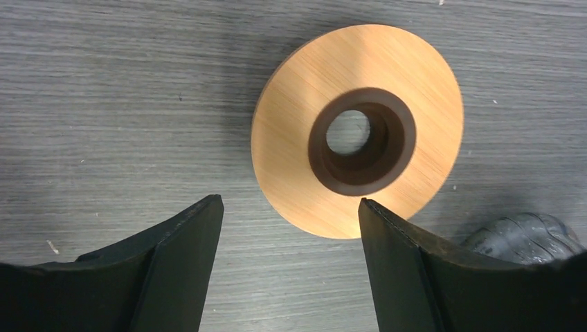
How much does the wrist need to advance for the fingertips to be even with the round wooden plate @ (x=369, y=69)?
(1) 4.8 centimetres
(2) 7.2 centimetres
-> 1
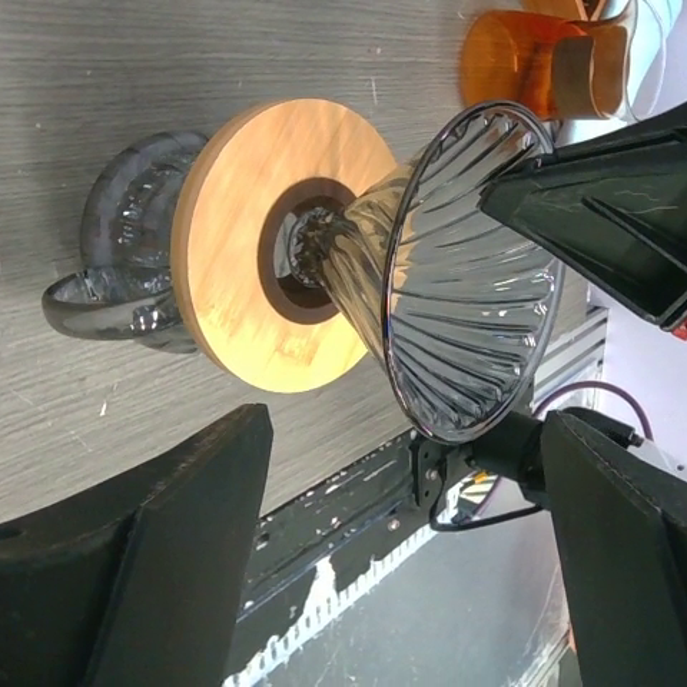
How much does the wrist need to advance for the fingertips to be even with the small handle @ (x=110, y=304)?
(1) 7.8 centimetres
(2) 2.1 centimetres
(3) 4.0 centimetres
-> 1
